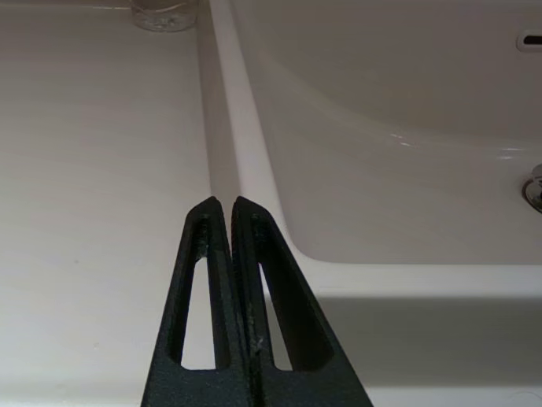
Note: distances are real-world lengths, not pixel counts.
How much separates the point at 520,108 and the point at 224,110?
13.53 inches

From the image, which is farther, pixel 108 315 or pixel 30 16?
pixel 30 16

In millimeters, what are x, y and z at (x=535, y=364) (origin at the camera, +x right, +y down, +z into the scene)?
(105, 66, 221)

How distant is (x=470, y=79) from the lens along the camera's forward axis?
1.640 feet

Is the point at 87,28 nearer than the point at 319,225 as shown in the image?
No

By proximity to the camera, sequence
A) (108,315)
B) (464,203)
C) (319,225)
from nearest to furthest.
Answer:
1. (108,315)
2. (319,225)
3. (464,203)

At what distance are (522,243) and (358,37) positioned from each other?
21.5 cm

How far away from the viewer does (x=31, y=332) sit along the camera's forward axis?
212 mm

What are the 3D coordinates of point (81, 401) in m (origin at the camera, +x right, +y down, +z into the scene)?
(-0.076, 0.080, 0.191)

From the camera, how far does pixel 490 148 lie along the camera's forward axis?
516mm

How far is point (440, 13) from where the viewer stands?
475 mm

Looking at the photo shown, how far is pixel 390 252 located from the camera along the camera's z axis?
36.9 cm

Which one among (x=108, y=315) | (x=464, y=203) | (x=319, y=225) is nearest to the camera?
(x=108, y=315)

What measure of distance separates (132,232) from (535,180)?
1.154 feet

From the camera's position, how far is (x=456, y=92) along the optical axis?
50.2 centimetres

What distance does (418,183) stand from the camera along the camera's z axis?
0.45 m

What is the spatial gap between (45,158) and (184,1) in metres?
0.25

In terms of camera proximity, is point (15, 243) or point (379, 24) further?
point (379, 24)

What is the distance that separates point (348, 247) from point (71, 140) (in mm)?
202

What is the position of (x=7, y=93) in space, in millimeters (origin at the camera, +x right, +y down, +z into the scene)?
(-205, -87, 372)

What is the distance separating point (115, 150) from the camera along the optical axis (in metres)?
0.34

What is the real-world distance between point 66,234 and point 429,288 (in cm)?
18.4

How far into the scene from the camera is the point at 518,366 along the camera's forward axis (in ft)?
0.72
